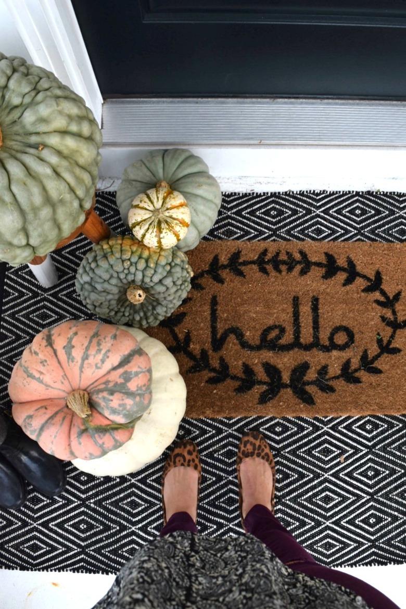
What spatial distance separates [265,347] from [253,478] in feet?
1.31

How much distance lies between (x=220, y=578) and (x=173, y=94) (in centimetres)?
125

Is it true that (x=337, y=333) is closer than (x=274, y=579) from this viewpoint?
No

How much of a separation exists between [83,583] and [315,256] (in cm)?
126

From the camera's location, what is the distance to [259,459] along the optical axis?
1.44 meters

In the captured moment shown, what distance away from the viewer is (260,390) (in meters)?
1.51

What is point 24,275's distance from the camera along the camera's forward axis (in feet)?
5.12

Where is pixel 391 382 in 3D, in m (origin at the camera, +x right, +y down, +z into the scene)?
(0.60, 0.25, 1.52)

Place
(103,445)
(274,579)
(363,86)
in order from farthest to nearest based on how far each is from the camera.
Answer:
(363,86), (103,445), (274,579)

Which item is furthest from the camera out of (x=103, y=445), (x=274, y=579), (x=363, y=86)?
(x=363, y=86)

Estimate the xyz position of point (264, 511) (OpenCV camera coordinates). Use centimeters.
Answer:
(18, 59, 136)

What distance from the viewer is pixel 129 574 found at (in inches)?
30.3

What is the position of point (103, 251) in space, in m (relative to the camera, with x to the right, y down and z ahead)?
(-0.26, -0.14, 1.23)

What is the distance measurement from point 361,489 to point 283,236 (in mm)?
842

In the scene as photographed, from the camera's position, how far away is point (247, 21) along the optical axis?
1167 mm

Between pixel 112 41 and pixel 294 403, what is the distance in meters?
1.16

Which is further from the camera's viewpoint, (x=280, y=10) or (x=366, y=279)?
(x=366, y=279)

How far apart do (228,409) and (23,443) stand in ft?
2.02

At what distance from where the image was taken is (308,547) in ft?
4.76

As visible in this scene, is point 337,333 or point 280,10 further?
point 337,333

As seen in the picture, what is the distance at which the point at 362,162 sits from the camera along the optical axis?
1501mm

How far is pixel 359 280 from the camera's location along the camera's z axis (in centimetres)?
157

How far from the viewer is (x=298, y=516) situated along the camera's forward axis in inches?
57.8
